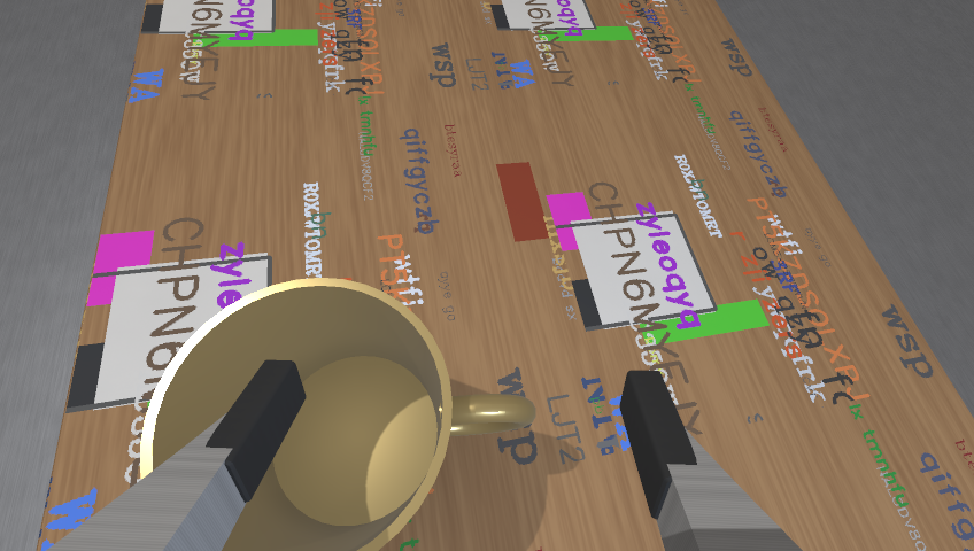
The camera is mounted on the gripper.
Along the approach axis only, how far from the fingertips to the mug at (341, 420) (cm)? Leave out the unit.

7.0

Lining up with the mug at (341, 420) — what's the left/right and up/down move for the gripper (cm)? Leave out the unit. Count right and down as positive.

(-7.2, 10.1)

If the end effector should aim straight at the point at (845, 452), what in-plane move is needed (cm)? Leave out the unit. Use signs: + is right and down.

(21.4, 14.2)

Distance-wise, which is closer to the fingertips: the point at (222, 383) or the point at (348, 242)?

point at (222, 383)

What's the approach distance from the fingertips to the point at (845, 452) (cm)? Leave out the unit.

9.4

